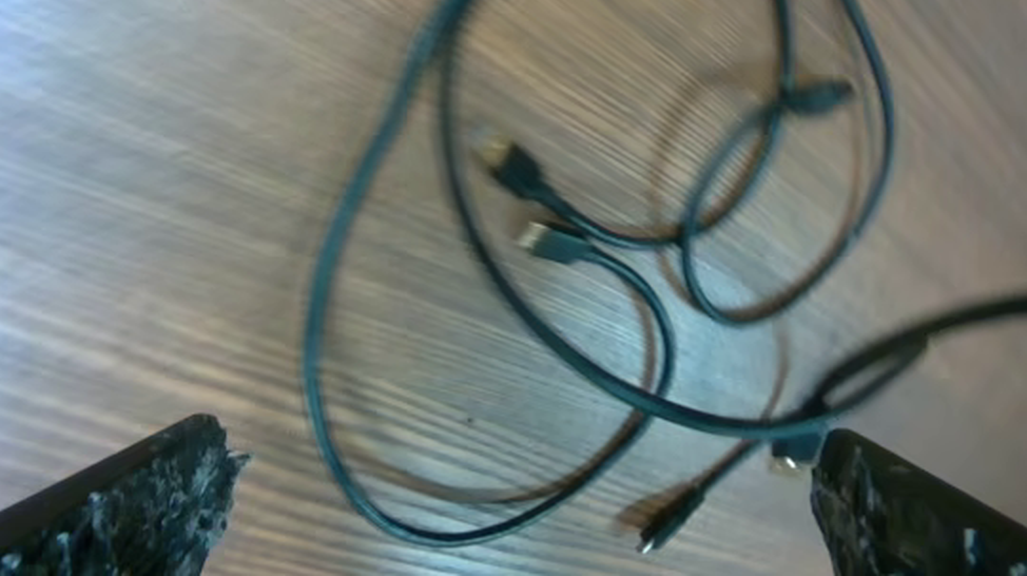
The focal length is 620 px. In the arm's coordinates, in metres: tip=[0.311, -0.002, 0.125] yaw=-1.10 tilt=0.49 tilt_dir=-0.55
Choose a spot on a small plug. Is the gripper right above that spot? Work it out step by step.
Small plug: pixel (552, 242)
Where the gripper would land: (364, 254)
Offset right in the image: about 0.072 m
Offset up in the image: about 0.000 m
Image right, in the arm's axes = (cos(yaw), sin(yaw)) = (cos(-1.10), sin(-1.10)) = (0.454, -0.891)
Image up, in the arm's axes = (-sin(yaw), cos(yaw)) = (0.891, 0.454)
Move = offset right * image right + offset up * image up = 0.072 * (0.454, -0.891) + 0.000 * (0.891, 0.454) = (0.033, -0.064) m
Goal = tip + move = (0.311, -0.002) + (0.033, -0.064) = (0.344, -0.066) m
Length of the move = sqrt(0.033^2 + (-0.064)^2) = 0.072 m
Lined up (within 0.02 m)? 0.072 >= 0.02, so no
